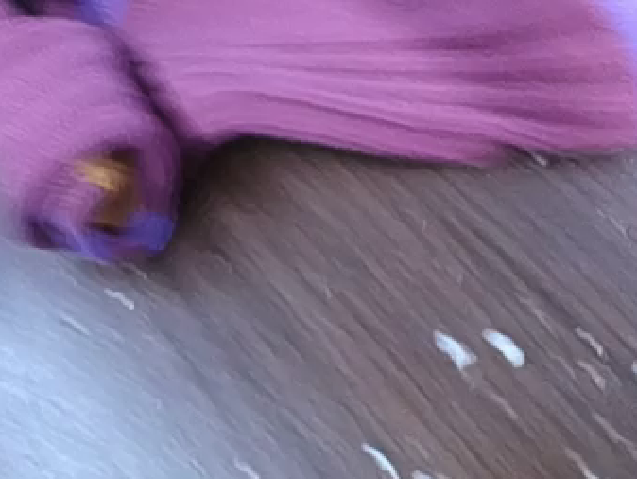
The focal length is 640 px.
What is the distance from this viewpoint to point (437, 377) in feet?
0.374

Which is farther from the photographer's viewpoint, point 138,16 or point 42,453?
point 138,16

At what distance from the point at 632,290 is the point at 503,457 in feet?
0.135

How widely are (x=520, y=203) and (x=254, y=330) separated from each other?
0.191 ft

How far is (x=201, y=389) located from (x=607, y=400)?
2.98 inches

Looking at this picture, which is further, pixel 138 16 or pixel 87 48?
pixel 138 16

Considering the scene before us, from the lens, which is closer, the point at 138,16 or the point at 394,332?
the point at 394,332

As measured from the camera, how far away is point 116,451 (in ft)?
0.370

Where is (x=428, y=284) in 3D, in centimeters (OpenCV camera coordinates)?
(2.1, 0.9, 12.1)

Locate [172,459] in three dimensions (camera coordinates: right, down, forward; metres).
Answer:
(-0.026, 0.041, 0.112)

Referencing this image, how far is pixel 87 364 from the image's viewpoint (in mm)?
120

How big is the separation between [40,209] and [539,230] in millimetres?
94

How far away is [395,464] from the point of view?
0.356ft

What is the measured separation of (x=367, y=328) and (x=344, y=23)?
0.067 metres

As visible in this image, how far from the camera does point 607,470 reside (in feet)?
0.341

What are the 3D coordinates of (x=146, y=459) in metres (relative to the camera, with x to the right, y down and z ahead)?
(-0.031, 0.041, 0.112)

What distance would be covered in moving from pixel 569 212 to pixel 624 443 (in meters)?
0.047

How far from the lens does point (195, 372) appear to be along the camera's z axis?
0.387ft

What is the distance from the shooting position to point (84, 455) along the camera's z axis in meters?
0.113

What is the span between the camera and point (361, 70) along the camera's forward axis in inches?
5.22

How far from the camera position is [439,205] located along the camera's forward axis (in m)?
0.127
